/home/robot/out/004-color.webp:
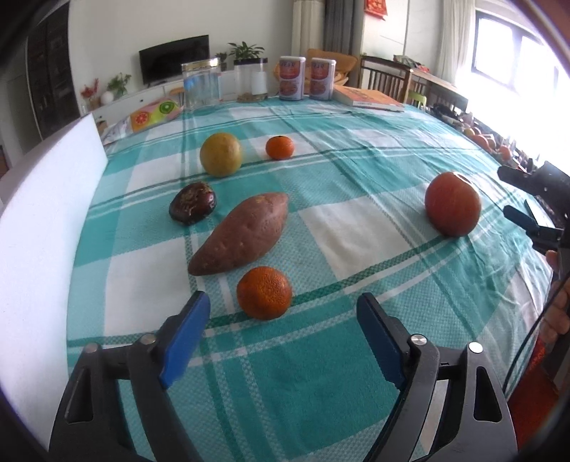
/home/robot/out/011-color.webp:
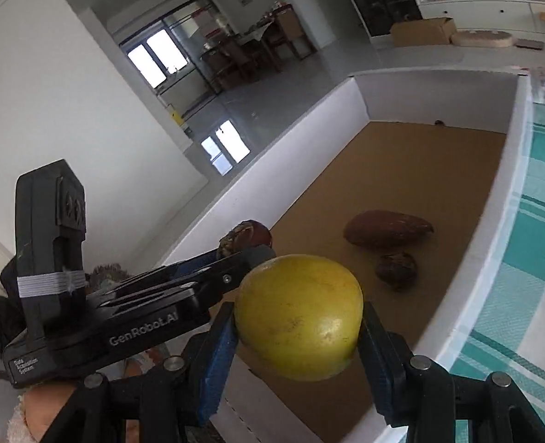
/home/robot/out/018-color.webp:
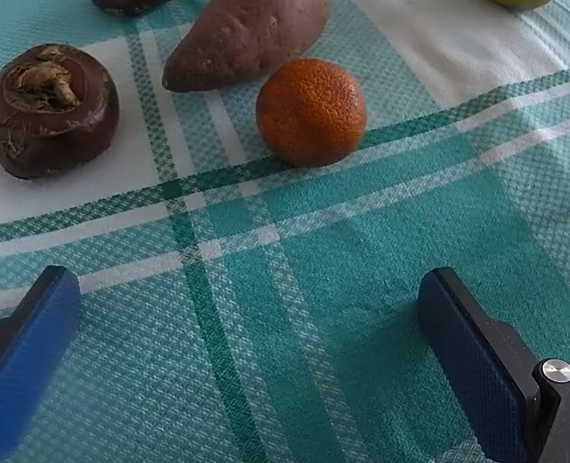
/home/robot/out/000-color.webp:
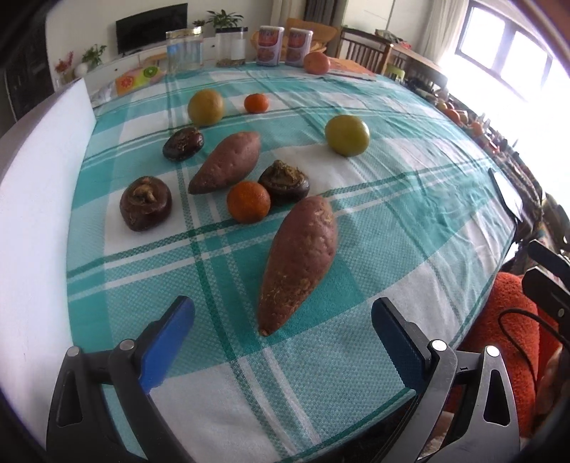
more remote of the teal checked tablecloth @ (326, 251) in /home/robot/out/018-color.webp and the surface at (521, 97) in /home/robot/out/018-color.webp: surface at (521, 97) in /home/robot/out/018-color.webp
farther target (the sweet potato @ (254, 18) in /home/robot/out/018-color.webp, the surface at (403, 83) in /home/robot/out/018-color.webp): surface at (403, 83) in /home/robot/out/018-color.webp
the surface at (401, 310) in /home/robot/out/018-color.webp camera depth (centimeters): 12.1
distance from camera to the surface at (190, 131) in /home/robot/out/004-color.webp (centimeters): 34.0
